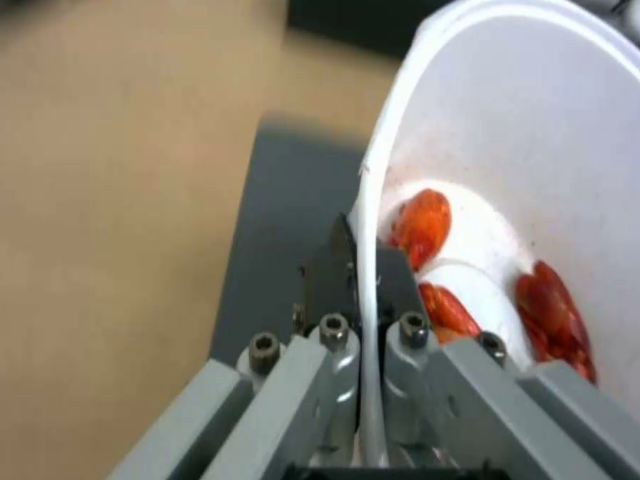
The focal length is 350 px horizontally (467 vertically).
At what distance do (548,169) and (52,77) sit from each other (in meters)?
0.438

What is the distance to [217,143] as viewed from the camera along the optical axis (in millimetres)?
344

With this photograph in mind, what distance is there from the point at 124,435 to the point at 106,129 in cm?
22.0

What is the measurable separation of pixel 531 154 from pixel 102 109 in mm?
369

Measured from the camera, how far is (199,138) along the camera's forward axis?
342mm

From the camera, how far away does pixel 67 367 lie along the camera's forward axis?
0.716 feet

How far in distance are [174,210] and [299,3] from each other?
0.814ft

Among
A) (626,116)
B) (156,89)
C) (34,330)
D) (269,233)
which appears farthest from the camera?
(156,89)

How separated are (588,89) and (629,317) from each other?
100 mm

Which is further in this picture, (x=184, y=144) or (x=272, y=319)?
(x=184, y=144)

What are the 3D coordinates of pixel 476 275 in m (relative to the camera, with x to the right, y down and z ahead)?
(0.101, 0.017, 0.224)

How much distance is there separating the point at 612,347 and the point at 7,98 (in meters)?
0.499

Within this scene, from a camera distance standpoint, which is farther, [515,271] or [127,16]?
[127,16]

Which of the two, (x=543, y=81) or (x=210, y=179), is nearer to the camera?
(x=543, y=81)

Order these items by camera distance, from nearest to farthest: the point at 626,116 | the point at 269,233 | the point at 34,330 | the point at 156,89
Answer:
1. the point at 626,116
2. the point at 34,330
3. the point at 269,233
4. the point at 156,89

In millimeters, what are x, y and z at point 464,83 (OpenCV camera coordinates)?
(79, -64, 189)

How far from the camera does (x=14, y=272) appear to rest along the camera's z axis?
241 millimetres

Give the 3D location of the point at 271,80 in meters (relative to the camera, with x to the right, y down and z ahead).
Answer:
(-0.058, -0.143, 0.414)

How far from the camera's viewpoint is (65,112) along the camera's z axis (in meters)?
0.324

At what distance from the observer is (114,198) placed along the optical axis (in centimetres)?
28.7

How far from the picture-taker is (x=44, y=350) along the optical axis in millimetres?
220

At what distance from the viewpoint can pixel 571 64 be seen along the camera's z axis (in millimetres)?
184

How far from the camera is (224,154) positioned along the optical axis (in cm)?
33.8
